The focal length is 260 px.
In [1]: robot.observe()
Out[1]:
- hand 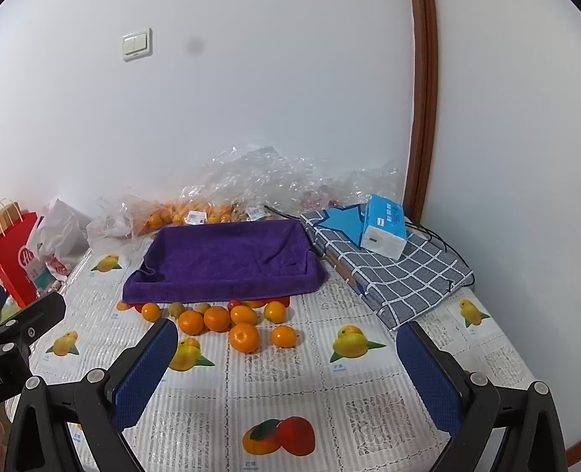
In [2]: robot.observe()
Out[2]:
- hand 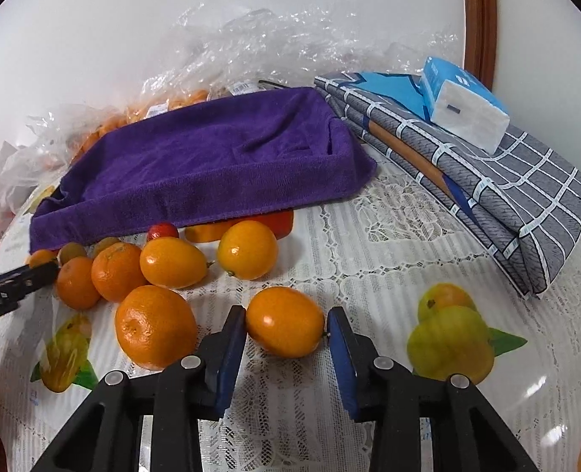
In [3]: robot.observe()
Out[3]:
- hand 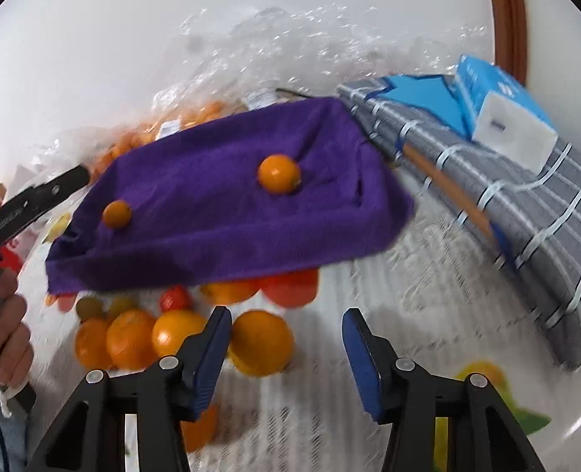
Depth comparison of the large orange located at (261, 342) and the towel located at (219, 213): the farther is the towel.
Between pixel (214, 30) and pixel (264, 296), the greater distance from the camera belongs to pixel (214, 30).
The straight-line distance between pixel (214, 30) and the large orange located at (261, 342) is 47.0 cm.
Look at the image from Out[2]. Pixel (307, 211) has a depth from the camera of 18.8 cm.
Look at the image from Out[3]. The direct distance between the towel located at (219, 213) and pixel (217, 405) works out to 15.0 cm.
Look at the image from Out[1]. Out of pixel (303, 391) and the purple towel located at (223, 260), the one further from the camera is the purple towel located at (223, 260).
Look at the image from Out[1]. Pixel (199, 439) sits 22.1 cm from the camera.
